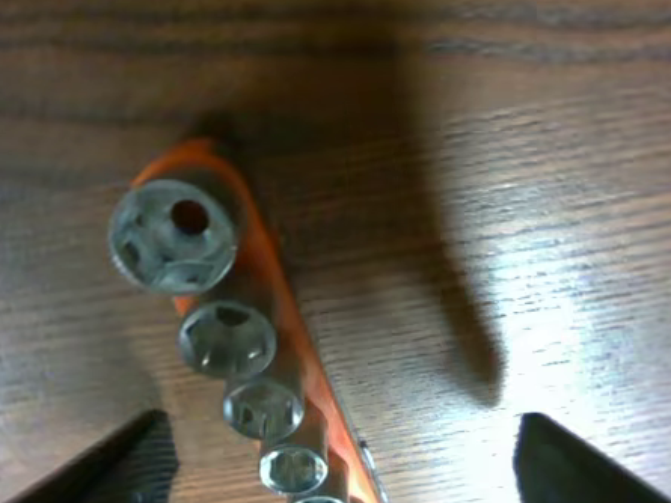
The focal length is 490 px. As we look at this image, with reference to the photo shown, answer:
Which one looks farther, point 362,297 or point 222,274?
point 362,297

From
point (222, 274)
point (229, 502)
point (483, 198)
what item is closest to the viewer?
point (222, 274)

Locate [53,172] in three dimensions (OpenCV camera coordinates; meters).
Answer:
(-0.046, -0.013, 0.080)

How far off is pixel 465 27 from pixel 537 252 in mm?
42

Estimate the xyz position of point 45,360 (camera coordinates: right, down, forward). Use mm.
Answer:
(-56, 21, 94)

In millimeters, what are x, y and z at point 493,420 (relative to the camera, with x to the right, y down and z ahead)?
(35, 37, 106)

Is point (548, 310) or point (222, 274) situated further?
point (548, 310)

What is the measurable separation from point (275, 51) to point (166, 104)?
19 millimetres

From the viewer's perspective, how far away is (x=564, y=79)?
8.0cm

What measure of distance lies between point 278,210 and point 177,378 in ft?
0.134

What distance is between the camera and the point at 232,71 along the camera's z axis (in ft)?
0.250

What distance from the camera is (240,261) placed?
7.2 cm

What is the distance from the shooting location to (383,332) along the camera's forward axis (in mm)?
96

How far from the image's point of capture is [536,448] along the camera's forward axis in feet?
0.274

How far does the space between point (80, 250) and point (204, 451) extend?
50 millimetres

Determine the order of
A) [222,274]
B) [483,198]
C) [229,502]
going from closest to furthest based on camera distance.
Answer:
[222,274], [483,198], [229,502]

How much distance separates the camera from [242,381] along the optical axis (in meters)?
0.072

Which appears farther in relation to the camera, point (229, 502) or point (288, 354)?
point (229, 502)

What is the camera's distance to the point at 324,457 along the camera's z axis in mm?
82

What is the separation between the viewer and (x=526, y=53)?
78 millimetres

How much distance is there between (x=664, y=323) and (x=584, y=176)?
3.9 centimetres

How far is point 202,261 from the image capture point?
6.4cm
